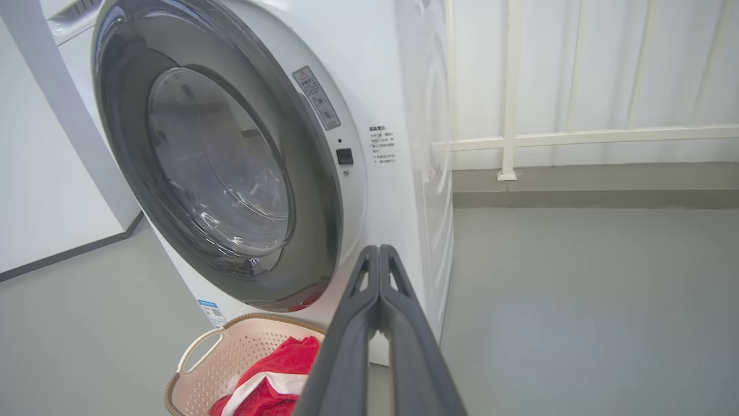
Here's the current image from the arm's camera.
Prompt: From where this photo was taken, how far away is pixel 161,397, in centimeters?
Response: 58.8

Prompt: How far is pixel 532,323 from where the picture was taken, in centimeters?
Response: 59.7

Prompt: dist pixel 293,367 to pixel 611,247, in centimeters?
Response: 87.8

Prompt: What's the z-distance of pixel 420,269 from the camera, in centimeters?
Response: 40.3

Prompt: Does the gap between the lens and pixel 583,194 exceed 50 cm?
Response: Yes.

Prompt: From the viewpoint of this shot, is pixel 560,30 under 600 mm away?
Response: No.

